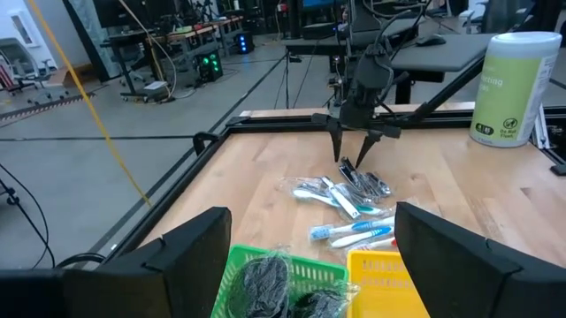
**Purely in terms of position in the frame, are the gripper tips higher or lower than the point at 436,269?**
higher

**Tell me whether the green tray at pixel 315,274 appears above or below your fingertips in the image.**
below

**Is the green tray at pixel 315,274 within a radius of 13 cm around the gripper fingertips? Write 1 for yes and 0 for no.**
0

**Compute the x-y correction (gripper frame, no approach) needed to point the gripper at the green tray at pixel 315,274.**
right 2.5 cm; down 18.6 cm

